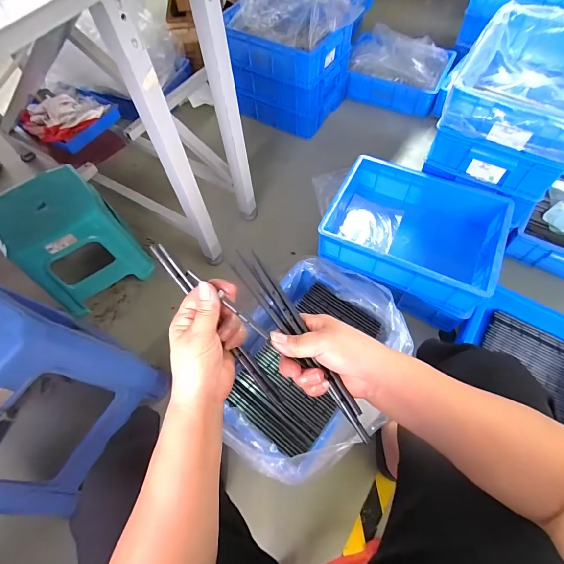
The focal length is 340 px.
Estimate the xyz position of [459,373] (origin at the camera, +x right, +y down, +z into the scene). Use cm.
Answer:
(22.8, 11.7, 43.2)

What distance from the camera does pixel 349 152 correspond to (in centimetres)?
132.8

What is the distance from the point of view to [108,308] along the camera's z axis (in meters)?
1.011

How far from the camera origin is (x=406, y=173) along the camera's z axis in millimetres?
925

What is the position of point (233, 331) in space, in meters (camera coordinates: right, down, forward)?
(-0.054, 0.054, 0.371)

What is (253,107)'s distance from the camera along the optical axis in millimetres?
1378

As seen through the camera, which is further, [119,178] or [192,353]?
[119,178]

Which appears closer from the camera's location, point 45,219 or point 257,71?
point 45,219

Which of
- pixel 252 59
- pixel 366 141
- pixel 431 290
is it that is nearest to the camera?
pixel 431 290

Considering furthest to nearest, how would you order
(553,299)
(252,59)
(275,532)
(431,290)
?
(252,59) > (553,299) > (431,290) > (275,532)

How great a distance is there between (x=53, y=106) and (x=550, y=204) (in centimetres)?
163.0

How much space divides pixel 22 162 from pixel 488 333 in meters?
1.745

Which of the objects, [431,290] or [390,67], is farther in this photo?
[390,67]

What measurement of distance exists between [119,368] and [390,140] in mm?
1246

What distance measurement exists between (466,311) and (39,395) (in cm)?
111.7

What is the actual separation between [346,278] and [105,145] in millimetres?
957

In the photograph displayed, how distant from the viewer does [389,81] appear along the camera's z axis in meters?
1.377

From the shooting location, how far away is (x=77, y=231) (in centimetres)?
84.3

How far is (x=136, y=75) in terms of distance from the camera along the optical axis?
1.779ft

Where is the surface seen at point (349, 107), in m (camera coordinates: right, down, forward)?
(0.297, -0.771, 1.485)

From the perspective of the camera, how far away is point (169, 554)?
0.283 m

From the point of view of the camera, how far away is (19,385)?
51.0cm

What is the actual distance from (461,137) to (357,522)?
0.928 metres
